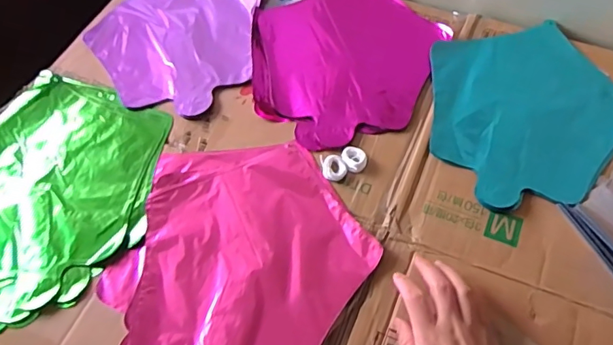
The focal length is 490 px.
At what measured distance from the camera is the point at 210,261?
50.5 cm

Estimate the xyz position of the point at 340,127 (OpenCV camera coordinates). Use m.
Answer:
(0.040, -0.052, 0.565)

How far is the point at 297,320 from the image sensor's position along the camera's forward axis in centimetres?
46.9

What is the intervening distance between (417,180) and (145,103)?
34.1 cm

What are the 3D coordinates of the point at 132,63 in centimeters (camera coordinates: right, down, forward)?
(-22.3, -14.1, 64.7)

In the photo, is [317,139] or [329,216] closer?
[329,216]

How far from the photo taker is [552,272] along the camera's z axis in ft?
1.537

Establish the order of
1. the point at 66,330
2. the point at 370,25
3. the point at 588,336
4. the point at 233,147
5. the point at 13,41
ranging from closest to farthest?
1. the point at 588,336
2. the point at 66,330
3. the point at 233,147
4. the point at 370,25
5. the point at 13,41

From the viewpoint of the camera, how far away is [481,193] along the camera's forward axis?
0.507 metres

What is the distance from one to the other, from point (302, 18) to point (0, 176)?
40.5cm

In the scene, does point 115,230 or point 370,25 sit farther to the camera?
point 370,25

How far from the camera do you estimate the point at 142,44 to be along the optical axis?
2.164 ft

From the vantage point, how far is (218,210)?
1.733 ft

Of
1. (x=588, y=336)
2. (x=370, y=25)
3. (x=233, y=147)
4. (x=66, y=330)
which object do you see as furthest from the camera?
(x=370, y=25)

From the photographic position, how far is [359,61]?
0.608 meters

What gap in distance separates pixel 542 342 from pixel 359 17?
17.33 inches

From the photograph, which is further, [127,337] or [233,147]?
[233,147]

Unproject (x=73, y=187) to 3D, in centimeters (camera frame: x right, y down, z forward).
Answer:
(-25.4, 1.5, 56.0)

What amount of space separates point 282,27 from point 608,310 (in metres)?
0.496

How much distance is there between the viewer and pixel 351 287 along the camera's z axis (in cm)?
47.8

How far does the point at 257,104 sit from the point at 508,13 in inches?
14.57

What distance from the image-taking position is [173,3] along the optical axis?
0.697 m

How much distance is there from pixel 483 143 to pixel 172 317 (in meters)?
0.367
